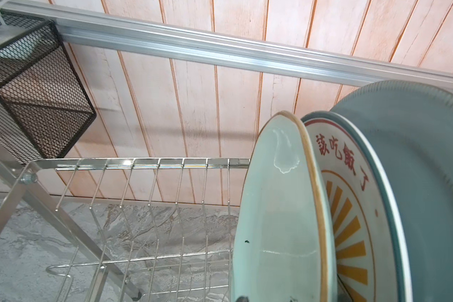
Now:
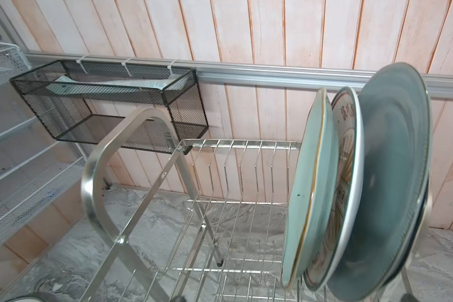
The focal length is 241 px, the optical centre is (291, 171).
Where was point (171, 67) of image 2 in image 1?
[0, 13]
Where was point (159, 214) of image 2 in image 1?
[30, 234]
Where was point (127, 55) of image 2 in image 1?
out of view
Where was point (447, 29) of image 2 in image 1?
[419, 10]
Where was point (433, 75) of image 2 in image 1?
[395, 65]
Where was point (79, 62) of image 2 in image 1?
out of view
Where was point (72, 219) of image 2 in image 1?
out of view
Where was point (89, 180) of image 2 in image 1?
out of view
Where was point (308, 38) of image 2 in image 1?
out of view
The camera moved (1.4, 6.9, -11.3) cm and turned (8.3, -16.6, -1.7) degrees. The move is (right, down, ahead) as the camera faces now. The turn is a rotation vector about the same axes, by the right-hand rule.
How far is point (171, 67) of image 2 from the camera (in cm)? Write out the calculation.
In image 1: (0, 13)
Lens distortion: small, but non-square pixels can throw off triangulation
Depth: about 49.7 cm
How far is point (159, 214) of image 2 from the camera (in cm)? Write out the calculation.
In image 1: (30, 234)
Lens distortion: small
Corrected for the turn = (30, 234) rotated by (-8.3, 16.6, 1.7) degrees = (140, 249)
Parallax in y = 249 - 214 = 35 px
Pixels from centre = 249 - 171 = 78 px
Depth = (focal length * move down - pixels from centre * move ahead) / parallax = (241 * 6.9 - 78 * (-11.3)) / 35 = (1662.9 - (-881.4)) / 35 = 2544.3 / 35 = 72.7 cm
